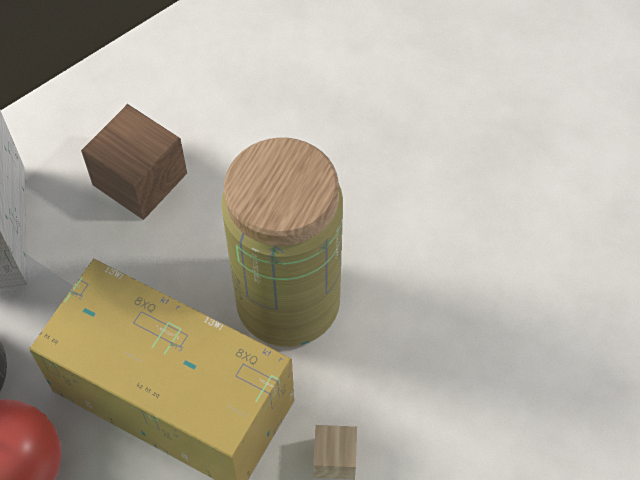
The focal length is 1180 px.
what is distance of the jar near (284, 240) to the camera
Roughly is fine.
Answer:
0.62m
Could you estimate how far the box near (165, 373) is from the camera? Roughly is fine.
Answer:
0.66m
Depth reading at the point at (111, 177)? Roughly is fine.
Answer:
0.77m
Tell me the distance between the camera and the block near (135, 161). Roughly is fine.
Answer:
0.76m
